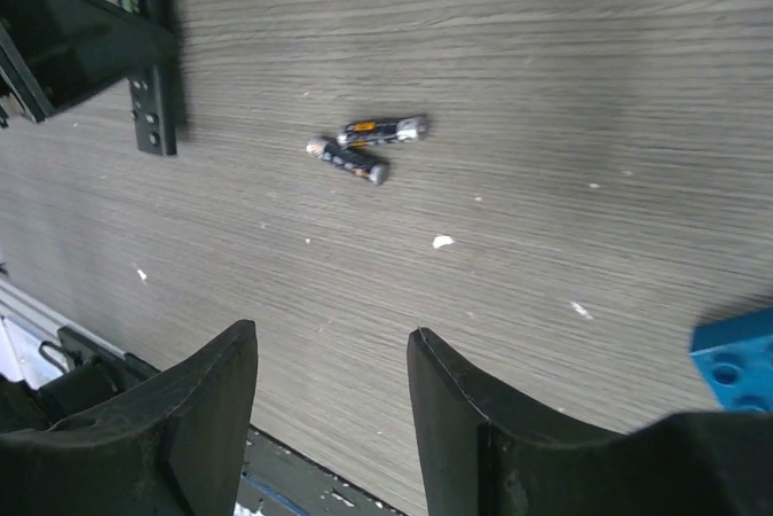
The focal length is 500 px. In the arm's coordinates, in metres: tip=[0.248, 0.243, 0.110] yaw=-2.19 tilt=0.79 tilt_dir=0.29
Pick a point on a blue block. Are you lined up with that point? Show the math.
Blue block: at (755, 350)
Spot straight below the gripper: (472, 244)
Gap right in the image ≈ 0.102 m
Gap up in the image ≈ -0.006 m
Image right, in the arm's axes = (cos(yaw), sin(yaw)) = (cos(-2.19), sin(-2.19)) = (-0.580, -0.814)
Image up, in the arm's axes = (-sin(yaw), cos(yaw)) = (0.814, -0.580)
Move = gap right · image right + gap up · image up = 0.102 · (-0.580, -0.814) + (-0.006) · (0.814, -0.580) = (-0.064, -0.080) m
Goal = tip + move = (0.248, 0.243) + (-0.064, -0.080) = (0.184, 0.163) m
Length of the move = √((-0.064)² + (-0.080)²) = 0.102 m
Lined up (within 0.02 m)? 0.102 ≥ 0.02, so no
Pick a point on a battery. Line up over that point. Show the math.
Battery: at (368, 166)
Spot straight below the gripper: (472, 244)
Gap right in the image ≈ -0.050 m
Gap up in the image ≈ 0.028 m
Image right, in the arm's axes = (cos(yaw), sin(yaw)) = (cos(-2.19), sin(-2.19)) = (-0.580, -0.814)
Image up, in the arm's axes = (-sin(yaw), cos(yaw)) = (0.814, -0.580)
Move = gap right · image right + gap up · image up = -0.050 · (-0.580, -0.814) + 0.028 · (0.814, -0.580) = (0.052, 0.024) m
Goal = tip + move = (0.248, 0.243) + (0.052, 0.024) = (0.300, 0.267) m
Length of the move = √(0.052² + 0.024²) = 0.057 m
Already lined up (within 0.02 m)? 0.057 ≥ 0.02, so no
